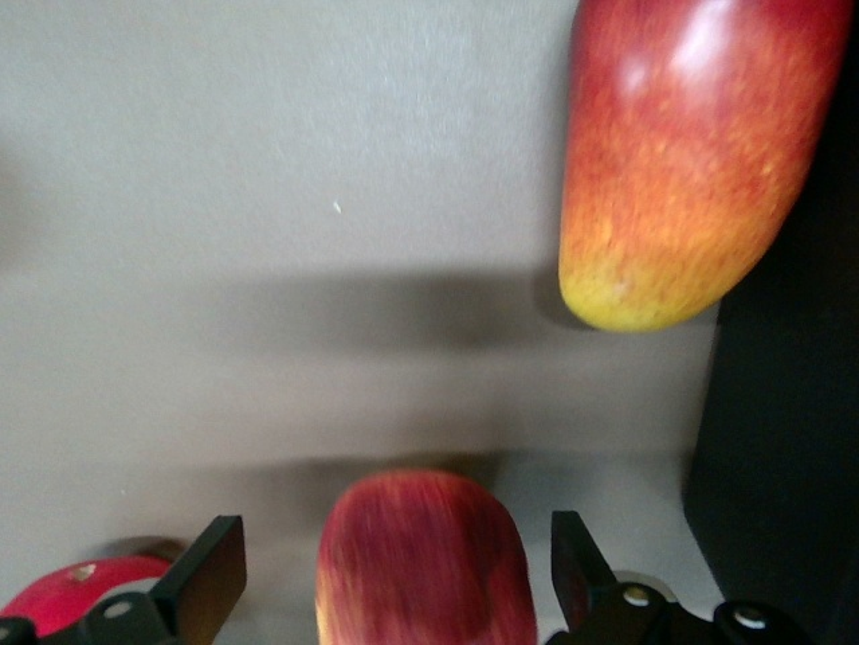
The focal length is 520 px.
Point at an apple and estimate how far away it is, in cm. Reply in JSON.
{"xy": [423, 565], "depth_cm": 13.7}
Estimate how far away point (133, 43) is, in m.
0.167
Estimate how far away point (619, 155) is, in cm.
12.7
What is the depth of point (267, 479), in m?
0.206
